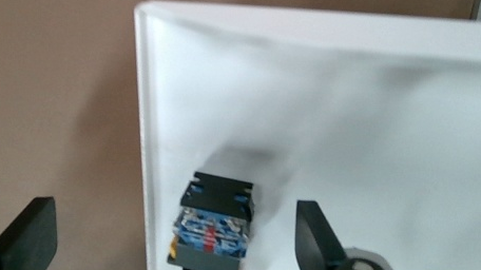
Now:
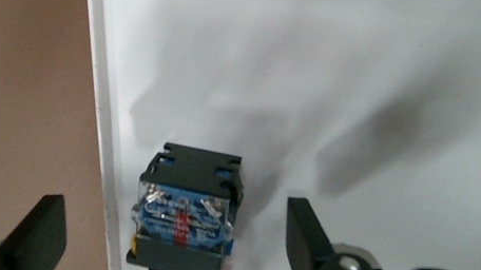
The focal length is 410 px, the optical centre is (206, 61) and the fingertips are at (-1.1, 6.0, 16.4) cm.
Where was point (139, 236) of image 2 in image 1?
[178, 245]
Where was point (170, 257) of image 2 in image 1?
[201, 260]
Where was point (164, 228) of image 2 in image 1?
[196, 239]
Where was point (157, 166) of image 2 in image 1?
[191, 192]
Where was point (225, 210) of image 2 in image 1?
[243, 226]
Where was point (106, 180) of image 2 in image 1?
[147, 200]
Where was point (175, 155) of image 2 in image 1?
[204, 183]
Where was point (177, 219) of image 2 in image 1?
[206, 233]
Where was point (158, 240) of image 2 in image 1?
[192, 248]
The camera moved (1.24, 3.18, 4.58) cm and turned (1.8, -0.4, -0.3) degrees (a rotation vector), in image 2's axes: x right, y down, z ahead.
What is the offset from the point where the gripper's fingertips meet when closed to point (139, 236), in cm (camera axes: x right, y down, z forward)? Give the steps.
Same point in image 1: (178, 245)
Lens distortion: small
With the camera's turn undone = (178, 245) rotated by (-1.8, 0.4, 0.3) degrees = (179, 260)
Shift in x = 179 - 139 = 40 px
Pixels from centre = 179 - 206 = -27 px
Depth = (focal length · move right - pixels from centre · move ahead) / shift = (410 · 1.24 - (-27) · 4.58) / 40 = (508.4 - (-123.66)) / 40 = 632.06 / 40 = 15.8 cm
Right of the camera = (x - centre x) · depth / focal length = (139 - 206) · 15.8 / 410 = -2.6 cm
Down from the camera = (y - centre y) · depth / focal length = (236 - 61) · 15.8 / 410 = 6.7 cm
Offset = (right, down, depth) - fingertips = (-2.6, 6.7, 15.8) - (-1.1, 6.0, 16.4) = (-1.5, 0.7, -0.6) cm
Between the fingers? yes
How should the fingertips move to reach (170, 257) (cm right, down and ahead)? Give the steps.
Same point in image 1: (201, 260)
Lens distortion: small
With the camera's turn undone = (201, 260) rotated by (-1.8, 0.4, 0.3) degrees = (203, 276)
Shift in x = 203 - 170 = 33 px
Pixels from centre = 203 - 206 = -3 px
Depth = (focal length · move right - pixels from centre · move ahead) / shift = (410 · 1.24 - (-3) · 4.58) / 33 = (508.4 - (-13.74)) / 33 = 522.14 / 33 = 15.8 cm
Right of the camera = (x - centre x) · depth / focal length = (170 - 206) · 15.8 / 410 = -1.4 cm
Down from the camera = (y - centre y) · depth / focal length = (257 - 61) · 15.8 / 410 = 7.6 cm
Offset = (right, down, depth) - fingertips = (-1.4, 7.6, 15.8) - (-1.1, 6.0, 16.4) = (-0.3, 1.6, -0.6) cm
Between the fingers? maybe
